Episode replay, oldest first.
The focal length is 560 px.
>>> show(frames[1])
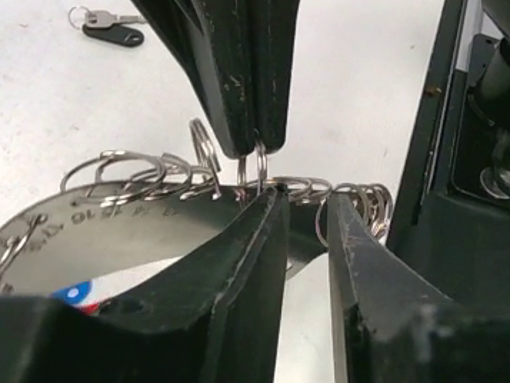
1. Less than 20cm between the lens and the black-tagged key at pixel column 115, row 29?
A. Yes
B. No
B
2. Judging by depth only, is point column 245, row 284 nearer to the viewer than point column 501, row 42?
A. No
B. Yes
B
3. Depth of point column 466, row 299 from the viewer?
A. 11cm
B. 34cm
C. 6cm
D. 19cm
B
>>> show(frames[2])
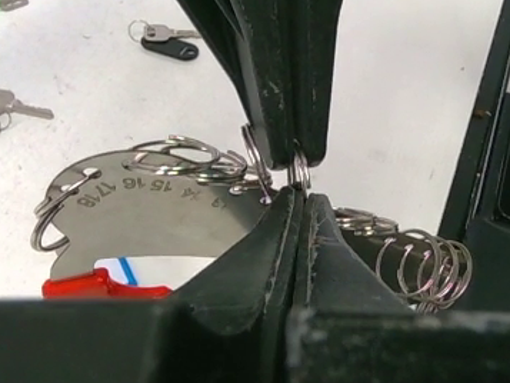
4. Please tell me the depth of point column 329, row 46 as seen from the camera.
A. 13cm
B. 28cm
A
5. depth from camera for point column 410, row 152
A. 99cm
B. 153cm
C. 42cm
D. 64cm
C
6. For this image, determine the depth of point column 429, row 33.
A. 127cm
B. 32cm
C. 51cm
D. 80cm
C
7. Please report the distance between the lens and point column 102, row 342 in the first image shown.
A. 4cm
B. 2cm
A
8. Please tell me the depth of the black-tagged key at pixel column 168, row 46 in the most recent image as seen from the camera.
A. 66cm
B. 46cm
B
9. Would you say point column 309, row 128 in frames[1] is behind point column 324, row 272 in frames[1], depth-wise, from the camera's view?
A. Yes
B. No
A
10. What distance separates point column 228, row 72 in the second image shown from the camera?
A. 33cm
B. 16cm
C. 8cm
B
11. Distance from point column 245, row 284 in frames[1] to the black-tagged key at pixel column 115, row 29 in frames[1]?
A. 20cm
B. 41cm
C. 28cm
B
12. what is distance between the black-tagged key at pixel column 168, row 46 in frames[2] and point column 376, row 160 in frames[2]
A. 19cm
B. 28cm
A
